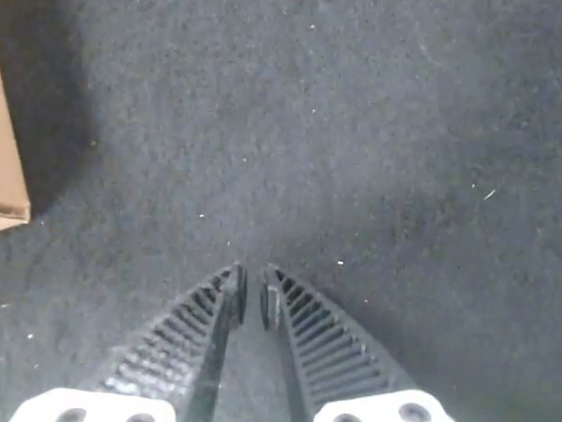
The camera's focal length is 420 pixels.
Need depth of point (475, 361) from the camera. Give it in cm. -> 13
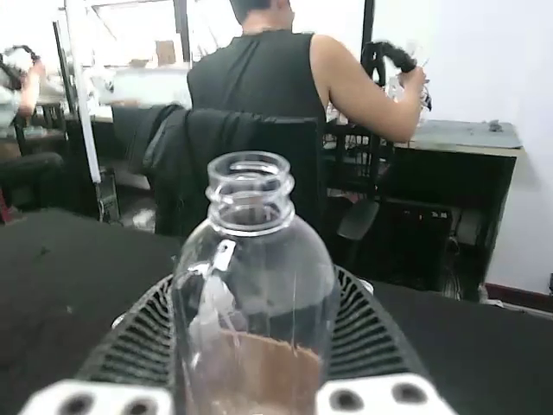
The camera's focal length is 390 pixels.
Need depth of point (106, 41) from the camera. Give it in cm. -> 214
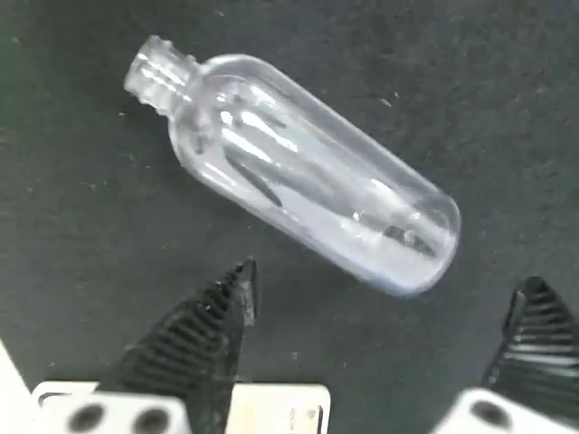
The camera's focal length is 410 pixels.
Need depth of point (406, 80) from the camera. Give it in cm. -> 13
